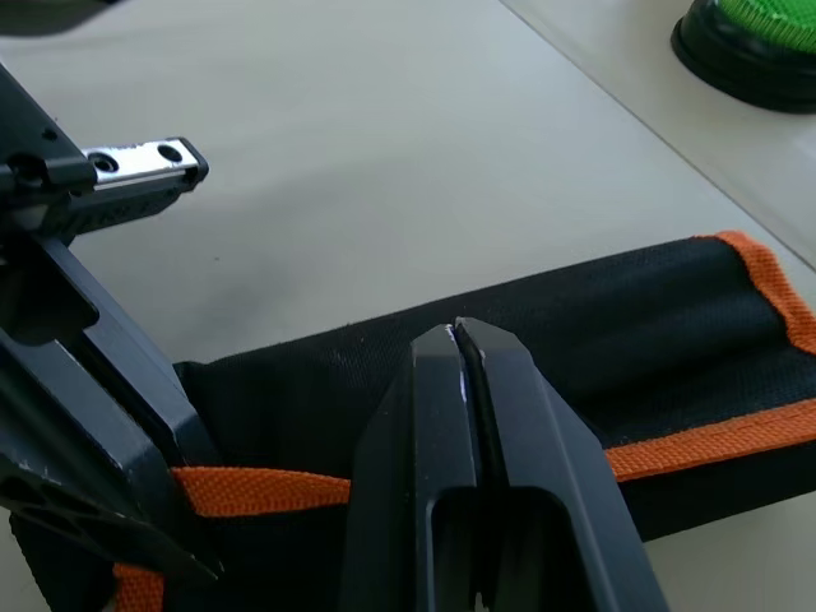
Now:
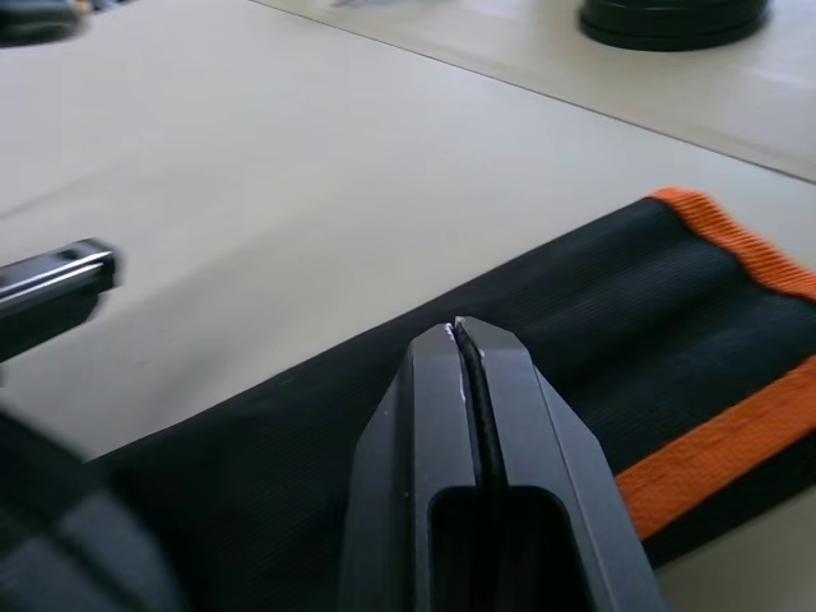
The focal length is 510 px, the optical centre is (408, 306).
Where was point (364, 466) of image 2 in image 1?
on the gripper
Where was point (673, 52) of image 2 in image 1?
[748, 106]
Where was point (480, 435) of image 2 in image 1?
on the gripper
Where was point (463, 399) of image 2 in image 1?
on the gripper
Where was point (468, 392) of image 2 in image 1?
on the gripper
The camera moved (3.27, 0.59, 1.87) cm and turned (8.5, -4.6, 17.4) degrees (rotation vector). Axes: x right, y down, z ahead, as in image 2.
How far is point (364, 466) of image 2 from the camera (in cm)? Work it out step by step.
Same point in image 1: it moves with the camera, so can't triangulate
Depth by eye ≈ 6.4 cm
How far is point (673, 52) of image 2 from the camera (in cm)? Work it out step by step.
Same point in image 1: (748, 106)
Lens distortion: small
Without the rotation = (748, 106) rotated by (-8.5, 4.6, -17.4) degrees = (721, 84)
Disparity in x = 721 - 673 = 48 px
Pixels from centre = 721 - 408 = 313 px
Depth = (focal length · move right - pixels from centre · move ahead) / disparity = (510 · 3.27 - 313 · 1.87) / 48 = (1667.7 - 585.31) / 48 = 1082.39 / 48 = 22.5 cm
